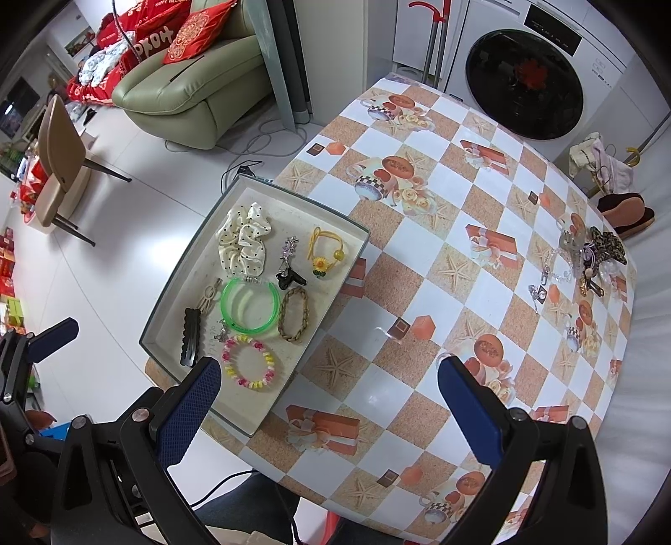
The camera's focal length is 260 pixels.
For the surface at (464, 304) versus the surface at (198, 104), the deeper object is the surface at (198, 104).
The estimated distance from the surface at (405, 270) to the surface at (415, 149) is 8.5 inches.
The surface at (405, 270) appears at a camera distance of 12.9 inches.
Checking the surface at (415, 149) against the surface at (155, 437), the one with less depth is the surface at (155, 437).
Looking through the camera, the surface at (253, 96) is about 34.8 inches away.
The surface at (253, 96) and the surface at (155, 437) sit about 49.0 inches from each other.
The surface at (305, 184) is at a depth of 14.3 inches.
